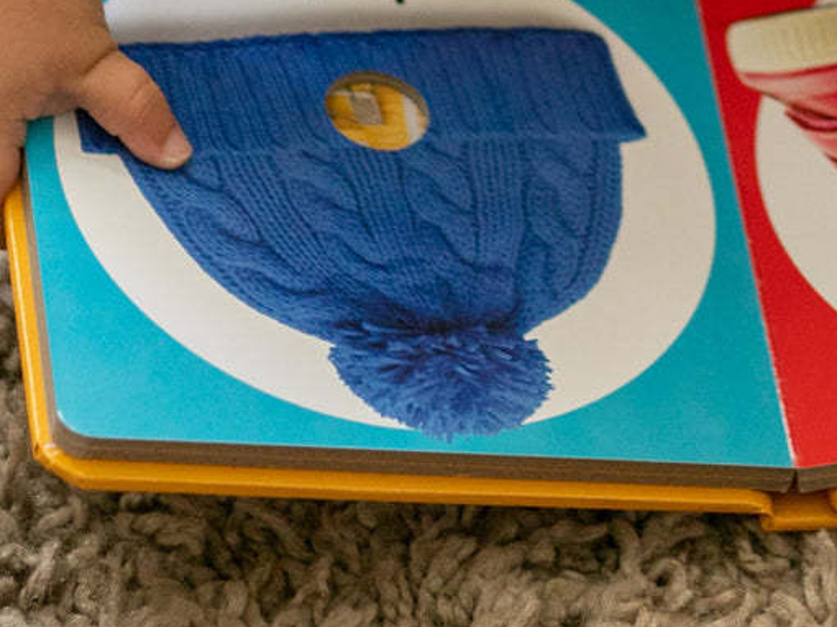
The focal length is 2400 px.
Let me know the depth of the blue book page located at (278, 358). Answer in centimetres.
47.9 cm.
